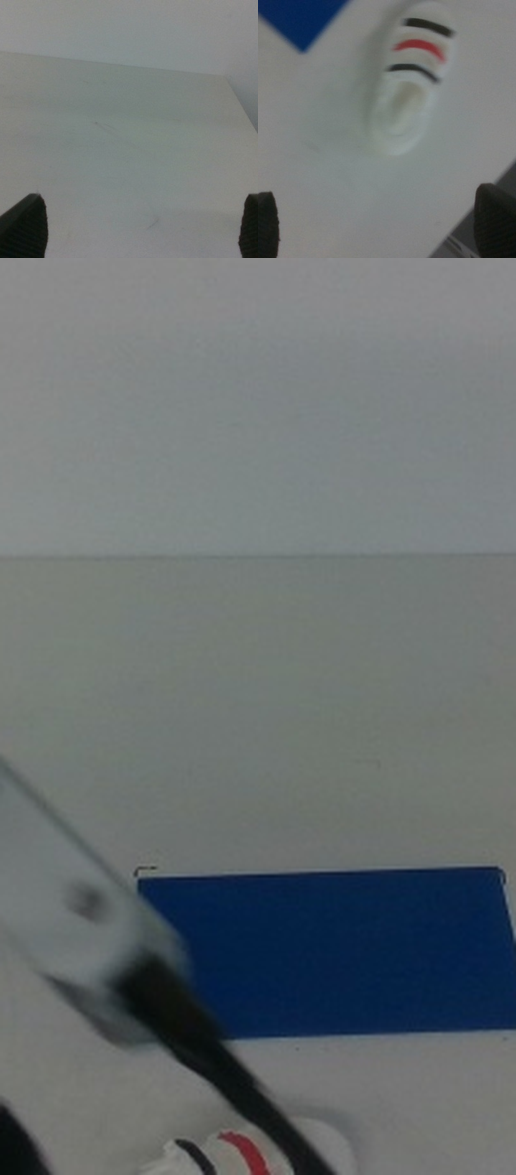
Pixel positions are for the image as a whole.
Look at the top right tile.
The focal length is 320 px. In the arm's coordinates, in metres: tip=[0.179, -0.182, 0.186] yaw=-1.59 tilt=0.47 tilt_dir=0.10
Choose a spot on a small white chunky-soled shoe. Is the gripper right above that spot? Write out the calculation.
Small white chunky-soled shoe: pixel (408, 85)
Going straight down, the gripper lands at: (387, 178)
Gap right in the image ≈ 0.020 m
Gap up in the image ≈ 0.072 m
Image right, in the arm's axes = (cos(yaw), sin(yaw)) = (cos(-1.59), sin(-1.59)) = (-0.019, -1.000)
Image up, in the arm's axes = (-sin(yaw), cos(yaw)) = (1.000, -0.019)
Move = gap right × image right + gap up × image up = 0.020 × (-0.019, -1.000) + 0.072 × (1.000, -0.019) = (0.072, -0.021) m
Goal = tip + move = (0.179, -0.182) + (0.072, -0.021) = (0.251, -0.203) m
Distance to move = √(0.072² + (-0.021)²) = 0.075 m
Lined up (within 0.02 m)? 0.075 ≥ 0.02, so no
